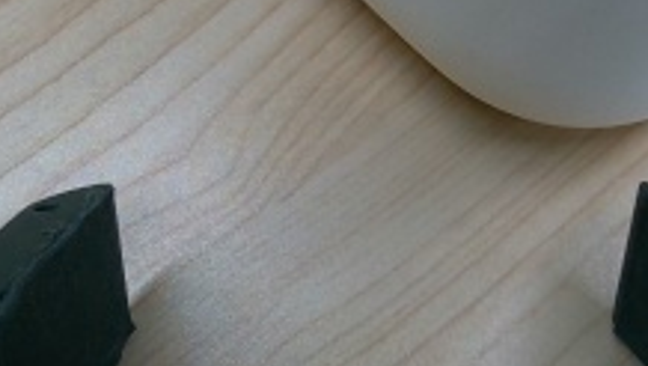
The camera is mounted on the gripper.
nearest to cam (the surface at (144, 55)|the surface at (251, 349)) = the surface at (251, 349)
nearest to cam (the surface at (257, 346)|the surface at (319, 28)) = the surface at (257, 346)
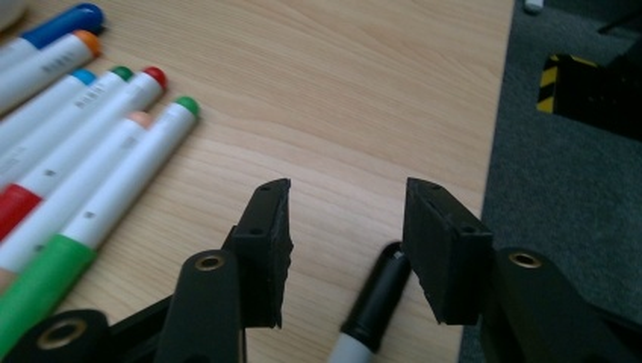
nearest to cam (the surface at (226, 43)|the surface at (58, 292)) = the surface at (58, 292)
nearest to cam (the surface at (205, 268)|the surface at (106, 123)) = the surface at (205, 268)
